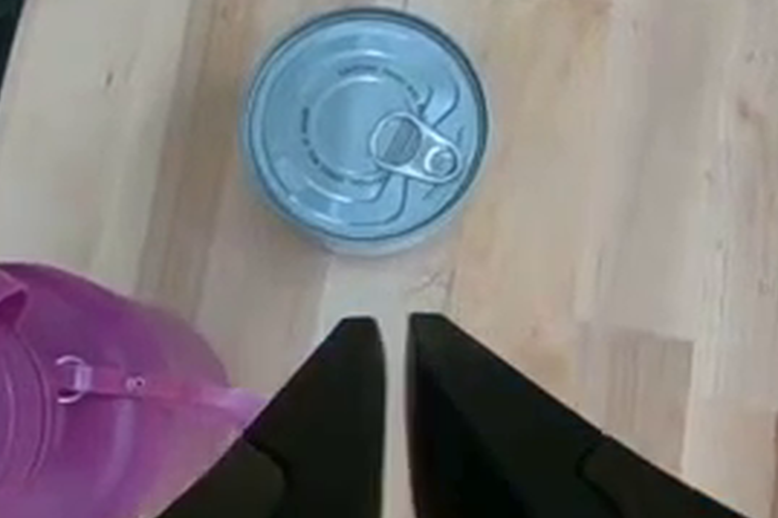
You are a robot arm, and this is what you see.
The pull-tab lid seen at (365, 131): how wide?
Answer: Approximately 8.3 cm.
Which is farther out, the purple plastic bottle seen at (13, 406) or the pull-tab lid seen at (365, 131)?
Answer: The pull-tab lid.
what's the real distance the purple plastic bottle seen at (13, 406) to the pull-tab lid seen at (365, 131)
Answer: Approximately 18.3 cm.
